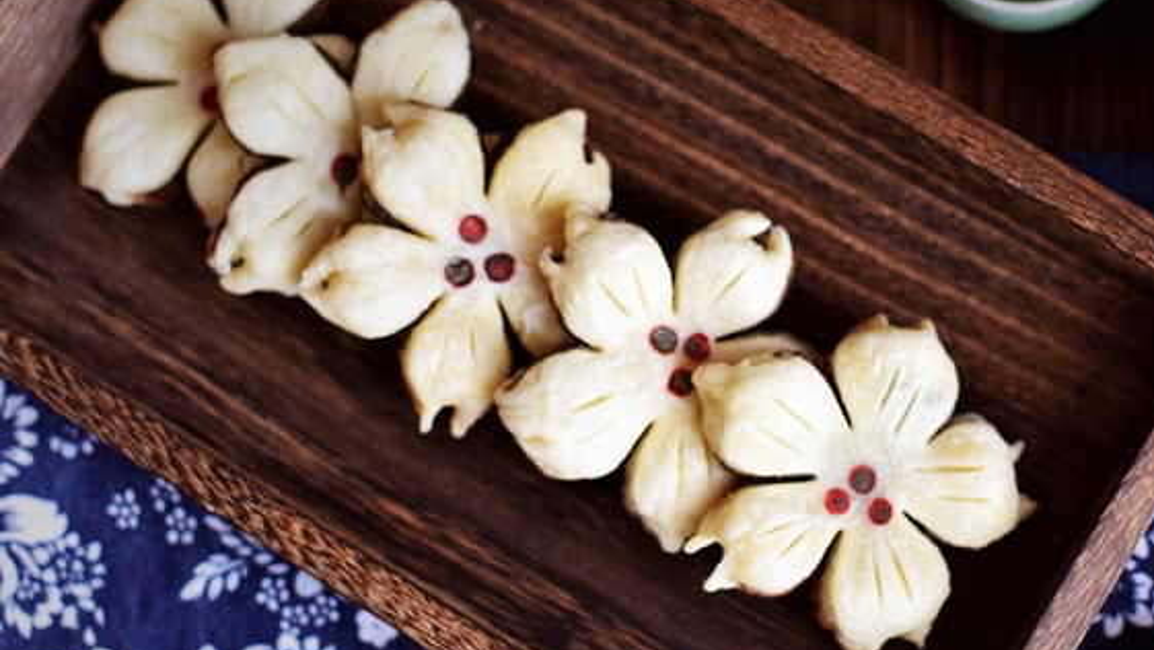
true width of the flower-shaped pastry at (854, 482) (centimetres) ... 6.1
the flower-shaped pastry at (854, 482) depth (from camera) (centimetres) ... 46.0
the pale pastry petal at (577, 412) physical width (centimetres) ... 2.6
